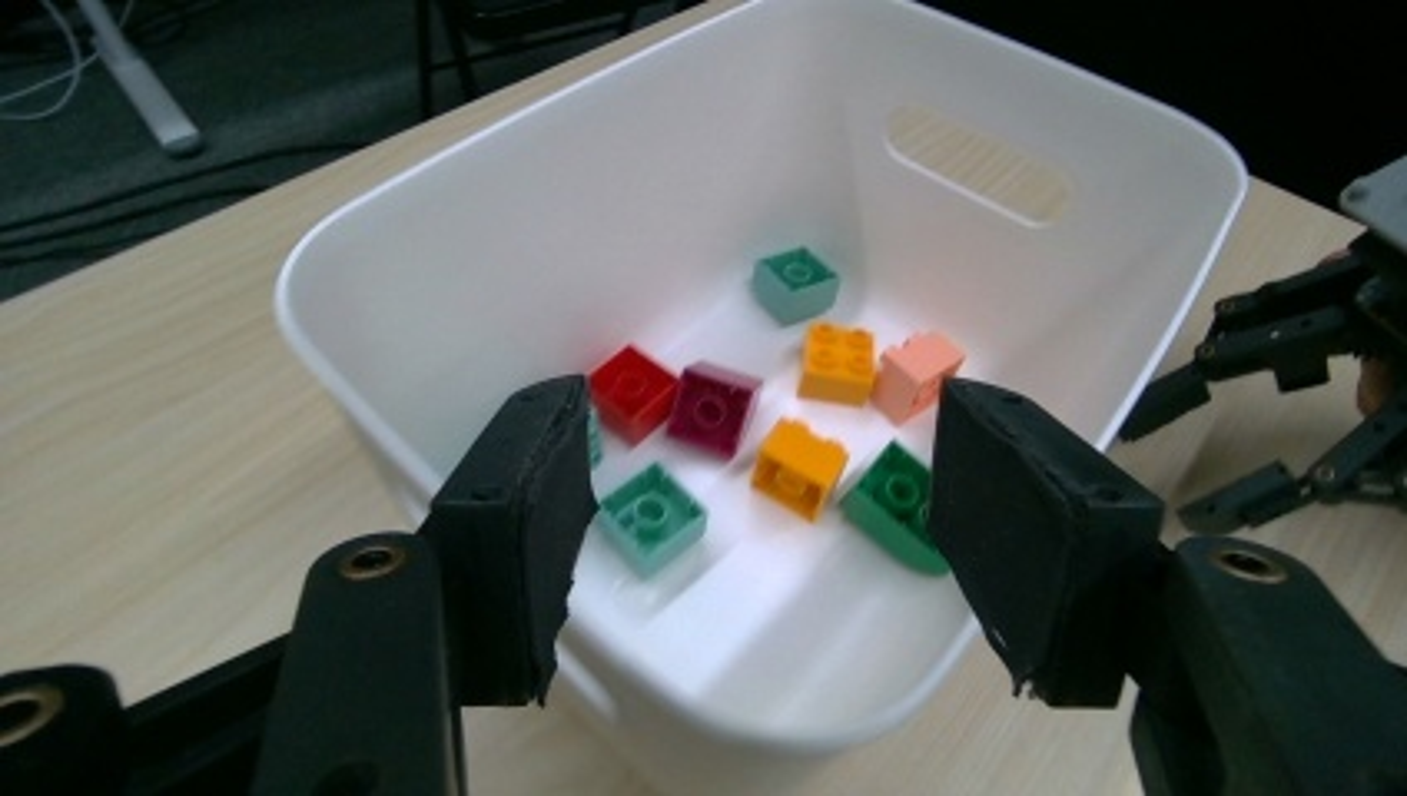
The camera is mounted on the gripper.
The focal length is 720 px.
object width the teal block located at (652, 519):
33 millimetres
